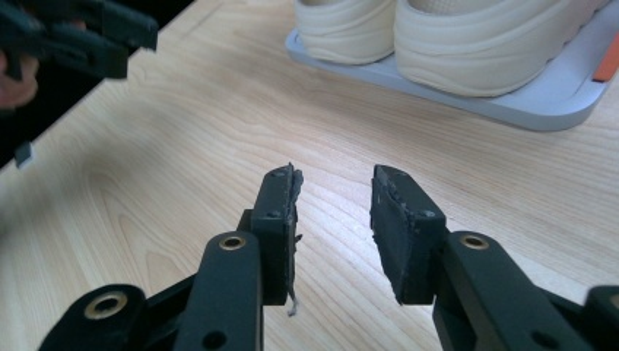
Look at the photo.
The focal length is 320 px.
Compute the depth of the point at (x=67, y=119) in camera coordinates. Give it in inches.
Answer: About 16.4 in
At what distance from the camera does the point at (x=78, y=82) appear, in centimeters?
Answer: About 44.7 cm
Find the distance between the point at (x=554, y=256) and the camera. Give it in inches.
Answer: About 5.5 in
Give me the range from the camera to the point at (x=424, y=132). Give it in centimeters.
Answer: About 20.2 cm
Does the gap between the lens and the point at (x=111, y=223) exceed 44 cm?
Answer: Nope
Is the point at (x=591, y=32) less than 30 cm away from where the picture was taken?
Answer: Yep
